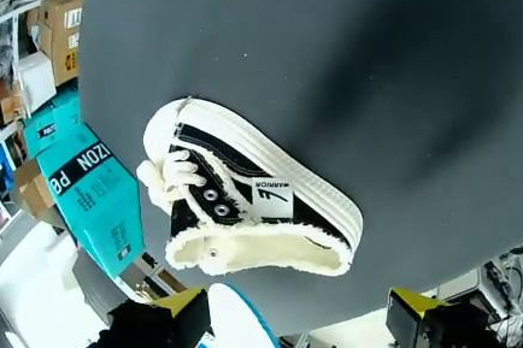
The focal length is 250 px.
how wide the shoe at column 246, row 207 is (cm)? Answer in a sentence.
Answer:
I'd put it at 13.2 centimetres.
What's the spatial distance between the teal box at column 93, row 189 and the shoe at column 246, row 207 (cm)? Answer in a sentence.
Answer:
I'd say 37.4 centimetres.
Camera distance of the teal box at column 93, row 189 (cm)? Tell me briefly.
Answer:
About 36.1 centimetres.
